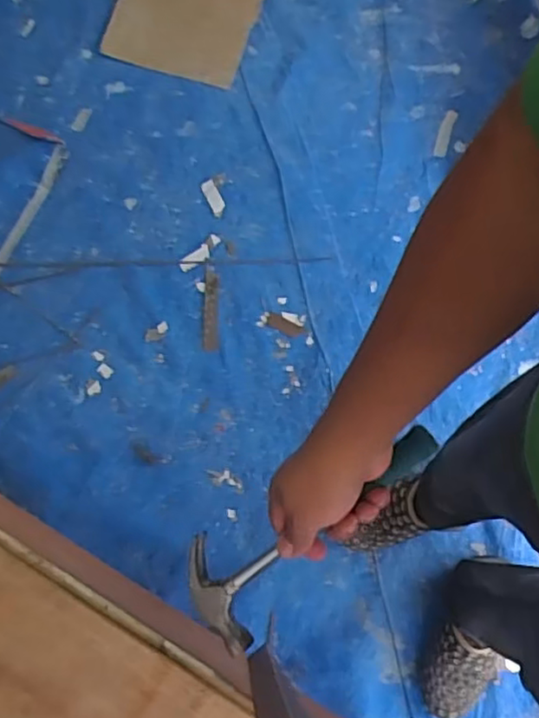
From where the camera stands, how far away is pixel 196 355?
1257mm

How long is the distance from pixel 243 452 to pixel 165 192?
56.0cm

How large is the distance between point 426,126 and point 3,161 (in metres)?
0.883

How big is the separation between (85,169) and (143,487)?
2.209 feet

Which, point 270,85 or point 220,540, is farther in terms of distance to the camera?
point 270,85

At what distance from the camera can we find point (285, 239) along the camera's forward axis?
1310mm

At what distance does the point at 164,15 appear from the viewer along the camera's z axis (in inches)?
57.43

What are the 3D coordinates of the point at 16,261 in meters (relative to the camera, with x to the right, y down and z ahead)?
(-0.515, -0.199, 1.305)

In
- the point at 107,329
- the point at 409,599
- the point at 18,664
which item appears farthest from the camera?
the point at 107,329

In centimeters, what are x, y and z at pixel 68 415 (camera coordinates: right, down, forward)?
(-38.3, 10.7, 122.8)

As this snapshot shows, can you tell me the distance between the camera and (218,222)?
133.1cm

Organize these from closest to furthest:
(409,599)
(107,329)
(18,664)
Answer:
(18,664)
(409,599)
(107,329)

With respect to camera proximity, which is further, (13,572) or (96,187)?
(96,187)

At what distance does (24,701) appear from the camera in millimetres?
541

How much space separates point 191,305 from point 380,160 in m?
0.495

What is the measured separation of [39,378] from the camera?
1.246 metres

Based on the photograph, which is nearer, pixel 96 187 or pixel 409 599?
pixel 409 599

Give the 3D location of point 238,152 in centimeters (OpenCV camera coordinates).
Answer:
(-6.5, -43.5, 135.9)

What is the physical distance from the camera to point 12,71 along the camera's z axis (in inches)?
54.97

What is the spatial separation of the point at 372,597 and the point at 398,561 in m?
0.078

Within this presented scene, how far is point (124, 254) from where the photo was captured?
1305 mm

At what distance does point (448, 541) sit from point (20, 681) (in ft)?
2.697

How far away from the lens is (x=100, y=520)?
1.174m
